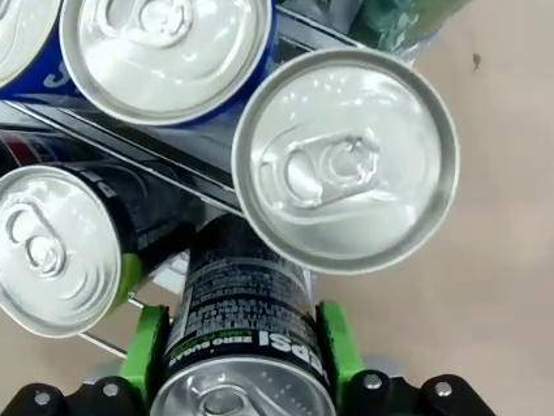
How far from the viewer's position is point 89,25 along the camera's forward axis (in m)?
0.10

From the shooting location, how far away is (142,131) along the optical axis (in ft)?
0.77

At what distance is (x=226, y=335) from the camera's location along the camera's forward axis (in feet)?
0.37

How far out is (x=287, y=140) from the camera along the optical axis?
0.10 metres

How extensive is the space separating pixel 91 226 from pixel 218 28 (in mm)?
65

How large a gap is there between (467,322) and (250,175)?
207 mm

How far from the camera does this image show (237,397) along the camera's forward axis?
110mm

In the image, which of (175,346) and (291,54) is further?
(291,54)

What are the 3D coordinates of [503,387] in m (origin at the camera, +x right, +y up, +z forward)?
(0.147, -0.116, 0.263)

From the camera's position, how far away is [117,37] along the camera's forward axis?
0.10 meters

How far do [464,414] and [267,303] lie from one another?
0.06m

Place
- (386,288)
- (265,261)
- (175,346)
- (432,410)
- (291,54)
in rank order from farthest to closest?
(386,288) > (291,54) > (265,261) > (175,346) > (432,410)

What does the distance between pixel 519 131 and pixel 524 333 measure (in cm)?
12.3

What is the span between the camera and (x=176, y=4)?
100mm

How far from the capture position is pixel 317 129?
103mm

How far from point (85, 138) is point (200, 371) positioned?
0.555 feet

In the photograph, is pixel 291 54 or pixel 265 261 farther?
pixel 291 54

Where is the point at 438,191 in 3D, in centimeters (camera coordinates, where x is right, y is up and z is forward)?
(3.8, 0.4, 10.7)

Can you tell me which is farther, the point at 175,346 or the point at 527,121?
the point at 527,121

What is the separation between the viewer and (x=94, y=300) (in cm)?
12.8

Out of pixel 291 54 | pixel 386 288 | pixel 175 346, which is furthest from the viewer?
pixel 386 288

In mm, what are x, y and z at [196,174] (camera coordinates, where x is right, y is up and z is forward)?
(-41, 17, 235)

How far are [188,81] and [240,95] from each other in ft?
0.04
